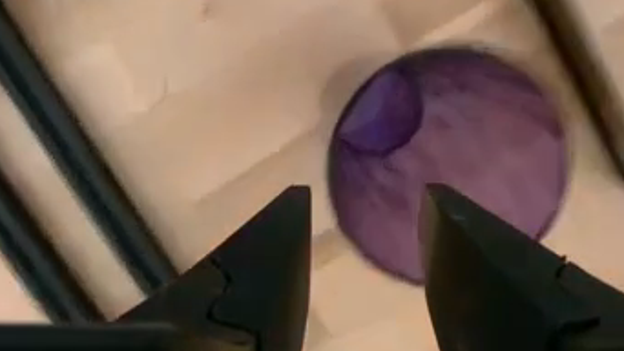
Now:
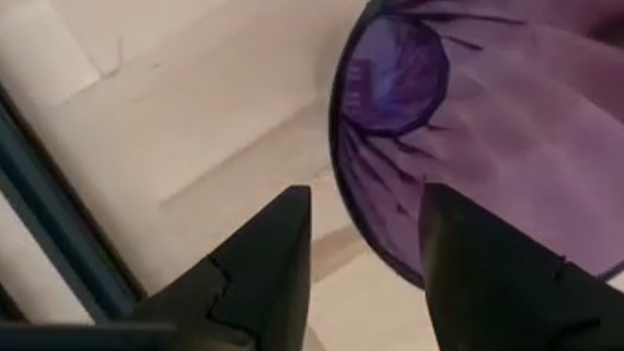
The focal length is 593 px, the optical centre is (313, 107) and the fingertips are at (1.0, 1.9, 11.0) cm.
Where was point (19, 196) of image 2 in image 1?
[85, 196]
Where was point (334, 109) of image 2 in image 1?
[335, 133]
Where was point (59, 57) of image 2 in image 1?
[118, 90]
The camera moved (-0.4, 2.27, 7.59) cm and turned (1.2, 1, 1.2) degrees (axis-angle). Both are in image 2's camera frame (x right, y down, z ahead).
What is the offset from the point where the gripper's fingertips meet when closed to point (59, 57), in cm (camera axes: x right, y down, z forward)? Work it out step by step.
Match in image 1: (118, 90)
Lens distortion: small
Without the rotation = (118, 90) rotated by (-1.2, -1, -1.2) degrees = (106, 107)
Shift in y = 107 - 57 = 50 px
Pixels from centre = 107 - 107 = 0 px
Depth = (focal length * move down - pixels from centre * move ahead) / shift = (593 * 2.27 - 0 * 7.59) / 50 = (1346.11 - 0) / 50 = 1346.11 / 50 = 26.9 cm
Right of the camera = (x - centre x) * depth / focal length = (59 - 313) * 26.9 / 593 = -11.5 cm
Down from the camera = (y - centre y) * depth / focal length = (57 - 107) * 26.9 / 593 = -2.3 cm
From the fingertips = (right, down, depth) - fingertips = (-11.5, -2.3, 26.9) - (1.0, 1.9, 11.0) = (-12.5, -4.2, 15.9) cm
Between the fingers? no
